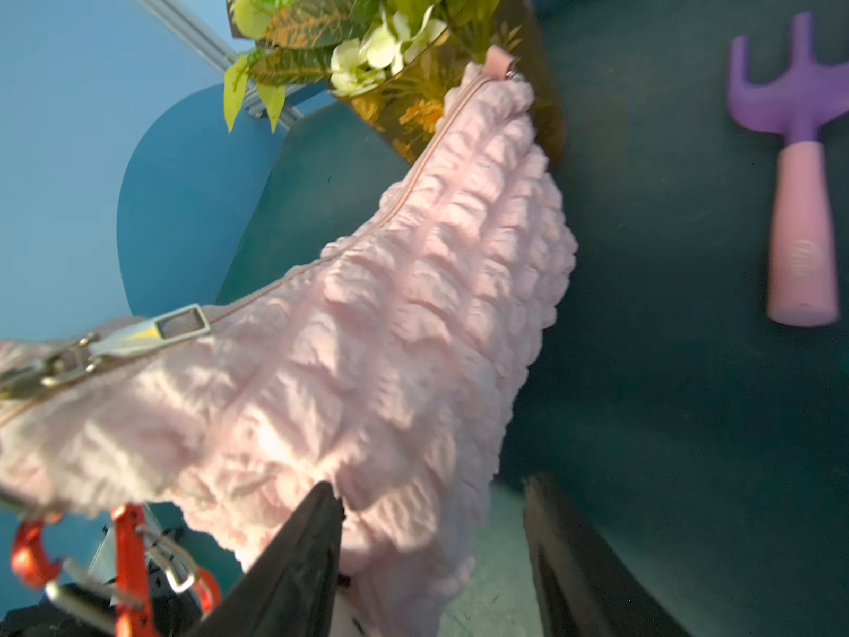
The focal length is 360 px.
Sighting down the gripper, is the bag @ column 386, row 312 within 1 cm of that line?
no
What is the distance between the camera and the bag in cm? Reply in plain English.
14.5 cm, roughly.
